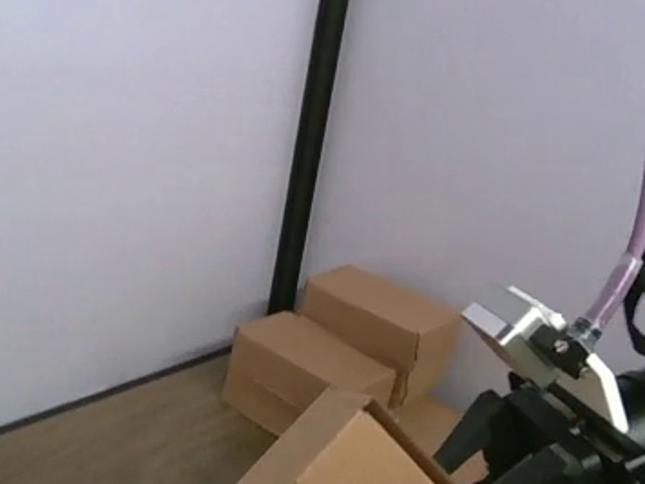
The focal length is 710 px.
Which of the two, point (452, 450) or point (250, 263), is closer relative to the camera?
point (452, 450)

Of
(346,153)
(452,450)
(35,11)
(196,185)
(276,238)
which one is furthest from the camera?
(276,238)

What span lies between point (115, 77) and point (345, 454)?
23.47 inches

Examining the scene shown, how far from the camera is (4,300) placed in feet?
2.473

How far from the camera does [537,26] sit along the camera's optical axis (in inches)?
32.03

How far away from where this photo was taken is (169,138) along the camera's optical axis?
858 mm

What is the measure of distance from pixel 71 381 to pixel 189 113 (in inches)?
14.15

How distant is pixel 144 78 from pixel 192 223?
20.9 cm

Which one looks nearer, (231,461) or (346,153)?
(231,461)

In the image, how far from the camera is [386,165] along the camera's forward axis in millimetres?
972

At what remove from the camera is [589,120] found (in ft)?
2.588

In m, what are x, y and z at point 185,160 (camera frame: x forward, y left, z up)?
(0.891, 0.171, 0.101)

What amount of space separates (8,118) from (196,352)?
1.483 feet

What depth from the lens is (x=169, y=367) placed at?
989 mm

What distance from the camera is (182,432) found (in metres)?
0.824

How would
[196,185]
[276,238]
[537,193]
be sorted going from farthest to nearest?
[276,238], [196,185], [537,193]

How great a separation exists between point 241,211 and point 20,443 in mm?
420

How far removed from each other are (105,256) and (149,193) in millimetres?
93

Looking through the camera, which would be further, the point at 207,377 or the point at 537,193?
the point at 207,377

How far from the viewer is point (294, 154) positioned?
3.436 ft

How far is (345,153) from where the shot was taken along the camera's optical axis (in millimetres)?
1017

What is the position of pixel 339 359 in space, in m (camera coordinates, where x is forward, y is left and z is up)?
(0.839, -0.020, -0.140)

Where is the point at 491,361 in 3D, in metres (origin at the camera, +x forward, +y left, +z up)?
(0.898, -0.215, -0.152)
